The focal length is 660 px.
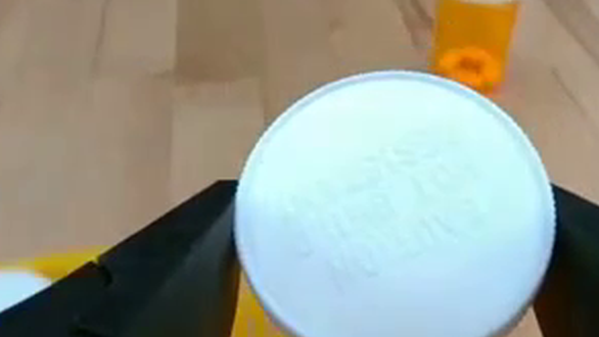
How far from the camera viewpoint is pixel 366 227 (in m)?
0.092

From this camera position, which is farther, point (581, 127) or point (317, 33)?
point (317, 33)

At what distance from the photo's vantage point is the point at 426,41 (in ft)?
1.274

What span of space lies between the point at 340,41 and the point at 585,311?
319 mm

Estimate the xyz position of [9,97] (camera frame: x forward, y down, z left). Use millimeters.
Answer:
(362, -40, 160)

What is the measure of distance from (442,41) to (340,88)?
0.839ft

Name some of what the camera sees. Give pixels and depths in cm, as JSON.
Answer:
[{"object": "white cap", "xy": [393, 213], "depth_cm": 9.2}]

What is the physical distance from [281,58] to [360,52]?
4.7cm

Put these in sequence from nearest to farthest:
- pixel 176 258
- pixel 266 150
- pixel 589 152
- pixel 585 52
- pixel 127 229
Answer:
pixel 176 258 < pixel 266 150 < pixel 127 229 < pixel 589 152 < pixel 585 52

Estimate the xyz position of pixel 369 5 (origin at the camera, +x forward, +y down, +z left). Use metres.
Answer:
(0.421, -0.106, -0.045)

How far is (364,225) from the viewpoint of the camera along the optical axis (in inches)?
3.62

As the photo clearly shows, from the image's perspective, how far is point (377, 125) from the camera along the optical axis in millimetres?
99

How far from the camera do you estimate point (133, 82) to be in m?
0.368

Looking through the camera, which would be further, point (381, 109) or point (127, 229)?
point (127, 229)

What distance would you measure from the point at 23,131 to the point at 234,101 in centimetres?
10.9

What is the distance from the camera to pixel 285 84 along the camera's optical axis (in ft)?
1.189

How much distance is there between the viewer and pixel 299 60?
37.8cm

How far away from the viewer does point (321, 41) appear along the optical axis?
15.40 inches
